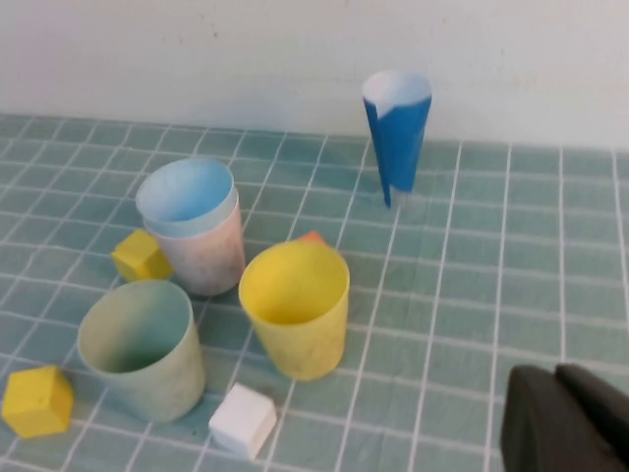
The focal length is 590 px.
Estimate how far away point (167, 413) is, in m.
0.44
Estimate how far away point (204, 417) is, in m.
0.46
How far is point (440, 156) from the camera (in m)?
0.65
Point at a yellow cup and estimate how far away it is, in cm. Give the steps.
Location: (296, 311)
Opposite edges: (274, 245), (336, 368)
Span in the image = √((336 - 274)² + (368 - 245)²) = 138 px
Physical span ≈ 11.0 cm
Distance = focal length × physical span / span in the image = 590 × 11.0 / 138 = 47.0 cm
